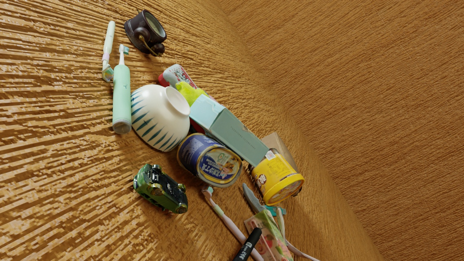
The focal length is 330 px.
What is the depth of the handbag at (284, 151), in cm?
103.6
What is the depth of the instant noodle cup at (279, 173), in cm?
87.3
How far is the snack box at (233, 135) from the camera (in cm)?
63.4
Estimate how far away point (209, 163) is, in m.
0.566
